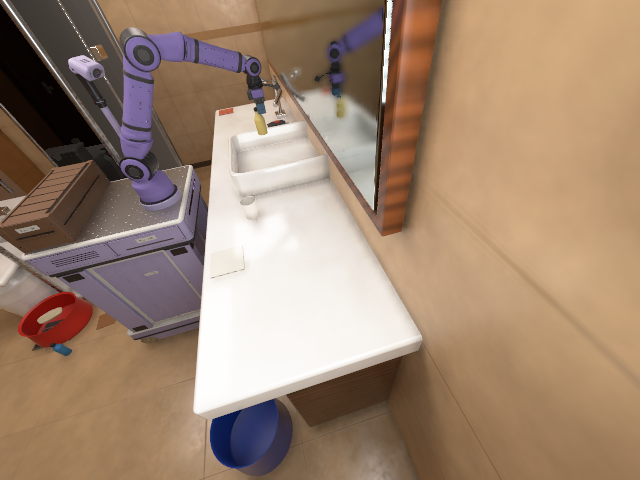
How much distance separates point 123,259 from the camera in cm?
124.8

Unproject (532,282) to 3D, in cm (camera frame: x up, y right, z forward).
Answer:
(-5.6, 28.1, 33.7)

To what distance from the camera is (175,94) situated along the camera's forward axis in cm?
296.7

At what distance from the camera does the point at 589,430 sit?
31.3cm

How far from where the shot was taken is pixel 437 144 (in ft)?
1.48

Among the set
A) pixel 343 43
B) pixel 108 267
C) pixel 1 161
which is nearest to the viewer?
pixel 343 43

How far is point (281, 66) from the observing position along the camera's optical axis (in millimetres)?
1592

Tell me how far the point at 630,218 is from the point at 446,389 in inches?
23.74

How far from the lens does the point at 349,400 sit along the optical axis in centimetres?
118.2

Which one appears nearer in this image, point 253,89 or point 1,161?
point 253,89

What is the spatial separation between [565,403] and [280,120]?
198.5 centimetres

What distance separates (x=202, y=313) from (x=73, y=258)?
2.668ft

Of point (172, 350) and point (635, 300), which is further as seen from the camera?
point (172, 350)

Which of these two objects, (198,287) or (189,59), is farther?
(198,287)

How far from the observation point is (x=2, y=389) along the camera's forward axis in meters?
1.67

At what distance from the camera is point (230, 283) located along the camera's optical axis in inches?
36.64

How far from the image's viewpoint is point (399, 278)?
0.78 meters

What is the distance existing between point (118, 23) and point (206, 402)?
11.561ft

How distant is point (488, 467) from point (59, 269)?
5.712 ft

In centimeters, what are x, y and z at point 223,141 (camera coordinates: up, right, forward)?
(71.4, -70.0, 184.6)

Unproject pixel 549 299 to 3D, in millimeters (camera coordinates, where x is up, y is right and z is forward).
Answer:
(-75, 288, 319)

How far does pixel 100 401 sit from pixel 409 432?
1.80 metres

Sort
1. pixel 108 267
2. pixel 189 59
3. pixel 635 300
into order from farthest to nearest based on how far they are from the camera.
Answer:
pixel 108 267 > pixel 189 59 > pixel 635 300
